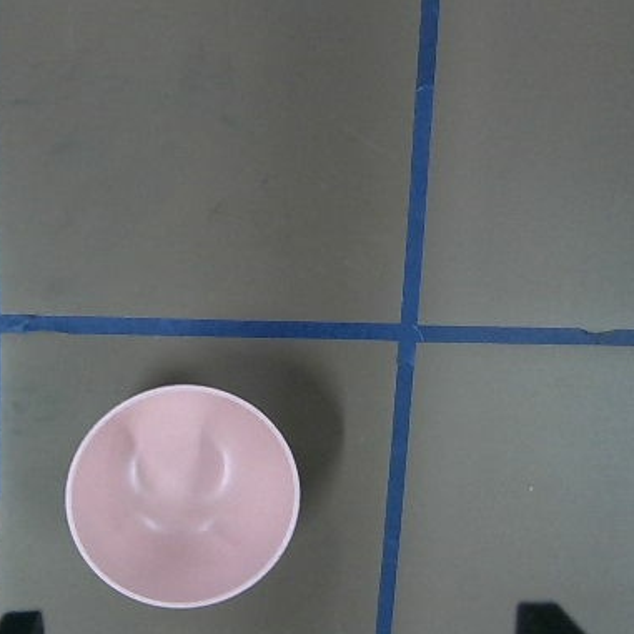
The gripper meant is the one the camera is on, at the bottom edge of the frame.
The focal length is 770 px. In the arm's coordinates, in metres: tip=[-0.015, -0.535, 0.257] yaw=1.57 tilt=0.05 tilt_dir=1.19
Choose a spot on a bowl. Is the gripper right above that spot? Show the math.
Bowl: at (182, 496)
Spot straight below the gripper: (221, 400)
Offset right in the picture ≈ -0.022 m
Offset up in the picture ≈ -0.060 m
Picture right, in the arm's axes = (cos(yaw), sin(yaw)) = (cos(1.57), sin(1.57)) = (0.001, 1.000)
Picture up, in the arm's axes = (-sin(yaw), cos(yaw)) = (-1.000, 0.001)
Move = offset right · picture right + offset up · picture up = -0.022 · (0.001, 1.000) + (-0.060) · (-1.000, 0.001) = (0.060, -0.022) m
New position = tip + move = (-0.015, -0.535) + (0.060, -0.022) = (0.045, -0.557) m
Length of the move = √(0.060² + (-0.022)²) = 0.064 m
Lined up (within 0.02 m)? 0.064 ≥ 0.02, so no
